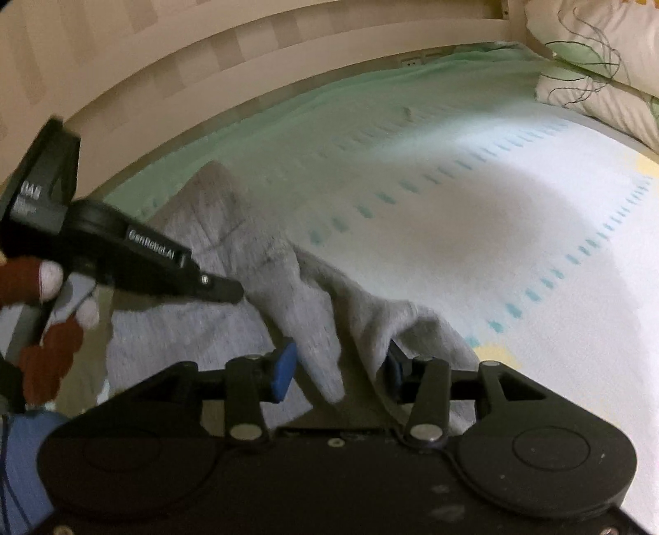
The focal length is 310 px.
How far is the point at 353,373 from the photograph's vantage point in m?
0.133

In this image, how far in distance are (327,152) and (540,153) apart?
0.210 metres

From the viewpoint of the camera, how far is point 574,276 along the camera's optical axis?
0.427 ft

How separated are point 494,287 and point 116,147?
710 mm

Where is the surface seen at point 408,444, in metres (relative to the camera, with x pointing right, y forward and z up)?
(0.015, 0.055, -0.033)

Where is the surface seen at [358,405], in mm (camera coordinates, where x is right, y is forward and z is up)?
(11, 126, -53)

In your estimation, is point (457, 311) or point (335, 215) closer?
point (457, 311)

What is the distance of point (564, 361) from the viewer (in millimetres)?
107

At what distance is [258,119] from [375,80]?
0.227 meters

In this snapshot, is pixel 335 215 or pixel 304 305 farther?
pixel 335 215

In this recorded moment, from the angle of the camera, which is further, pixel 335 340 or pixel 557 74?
pixel 557 74

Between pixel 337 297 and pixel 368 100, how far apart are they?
377 mm

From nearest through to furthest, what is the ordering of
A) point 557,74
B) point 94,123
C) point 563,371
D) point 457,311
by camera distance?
point 563,371 < point 457,311 < point 557,74 < point 94,123

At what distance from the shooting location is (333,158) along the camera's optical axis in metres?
0.284

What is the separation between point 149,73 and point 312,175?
0.496 meters

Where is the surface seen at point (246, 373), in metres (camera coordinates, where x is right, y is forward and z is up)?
(-0.025, 0.084, -0.026)

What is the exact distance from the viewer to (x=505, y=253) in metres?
0.155

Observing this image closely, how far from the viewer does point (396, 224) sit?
0.194 metres

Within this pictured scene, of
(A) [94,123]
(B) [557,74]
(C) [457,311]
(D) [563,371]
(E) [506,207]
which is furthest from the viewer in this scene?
(A) [94,123]

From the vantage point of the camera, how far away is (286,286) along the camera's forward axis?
0.164 metres

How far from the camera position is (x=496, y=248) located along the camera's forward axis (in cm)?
15.9

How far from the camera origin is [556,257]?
0.467 ft

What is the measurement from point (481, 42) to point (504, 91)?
42.8 centimetres
